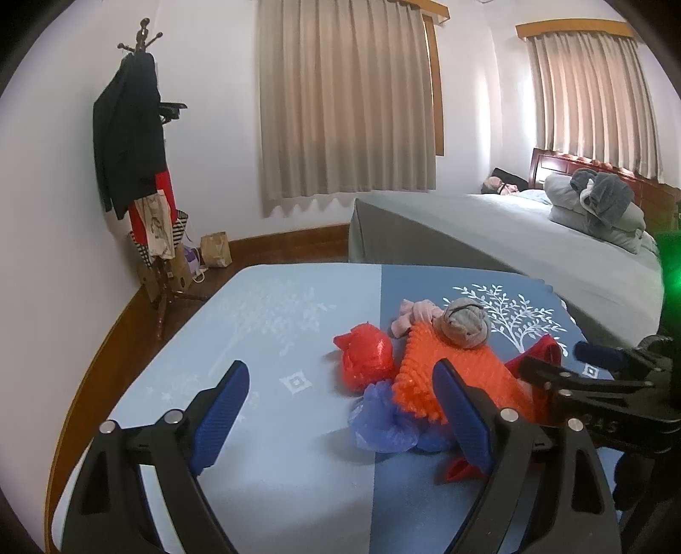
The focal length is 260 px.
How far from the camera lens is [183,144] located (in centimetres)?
145.1

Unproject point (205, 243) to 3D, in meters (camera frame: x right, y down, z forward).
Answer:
(-1.035, -0.367, 1.799)

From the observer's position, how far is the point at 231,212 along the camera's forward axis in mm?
1841

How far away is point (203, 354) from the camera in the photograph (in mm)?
271

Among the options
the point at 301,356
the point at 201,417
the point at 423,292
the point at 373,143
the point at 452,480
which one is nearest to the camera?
the point at 201,417

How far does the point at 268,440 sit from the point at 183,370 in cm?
13.8

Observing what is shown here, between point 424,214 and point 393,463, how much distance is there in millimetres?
1101

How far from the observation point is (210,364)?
256mm

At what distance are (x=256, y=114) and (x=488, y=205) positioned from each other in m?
1.727

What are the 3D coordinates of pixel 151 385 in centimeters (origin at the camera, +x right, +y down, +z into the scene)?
(-20.6, 10.3, 21.7)

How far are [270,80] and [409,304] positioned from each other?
6.594ft

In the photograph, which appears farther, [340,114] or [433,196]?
[340,114]

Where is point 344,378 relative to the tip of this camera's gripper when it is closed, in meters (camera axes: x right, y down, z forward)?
(0.004, 0.039, 0.082)

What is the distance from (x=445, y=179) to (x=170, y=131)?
2501mm

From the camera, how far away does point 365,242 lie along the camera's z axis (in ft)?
5.268

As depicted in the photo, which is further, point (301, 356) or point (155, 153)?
point (155, 153)

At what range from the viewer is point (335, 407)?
210 mm

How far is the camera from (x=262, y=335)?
0.304 m

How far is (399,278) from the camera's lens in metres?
0.419

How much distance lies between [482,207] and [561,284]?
0.941m

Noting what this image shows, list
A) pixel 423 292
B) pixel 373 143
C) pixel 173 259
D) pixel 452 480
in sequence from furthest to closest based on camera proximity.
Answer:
1. pixel 373 143
2. pixel 173 259
3. pixel 423 292
4. pixel 452 480

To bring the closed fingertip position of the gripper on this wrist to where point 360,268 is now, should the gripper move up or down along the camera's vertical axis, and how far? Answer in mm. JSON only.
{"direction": "up", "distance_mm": 73}

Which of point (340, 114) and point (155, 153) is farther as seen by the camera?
point (340, 114)

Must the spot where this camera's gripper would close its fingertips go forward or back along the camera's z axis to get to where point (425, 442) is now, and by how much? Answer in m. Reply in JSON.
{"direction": "forward", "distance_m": 0.026}

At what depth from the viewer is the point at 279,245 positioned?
206.3cm

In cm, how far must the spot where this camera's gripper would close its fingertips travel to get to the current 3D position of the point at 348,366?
8.9

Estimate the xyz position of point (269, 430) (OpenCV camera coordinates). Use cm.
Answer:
(-5.8, 11.5, 18.8)
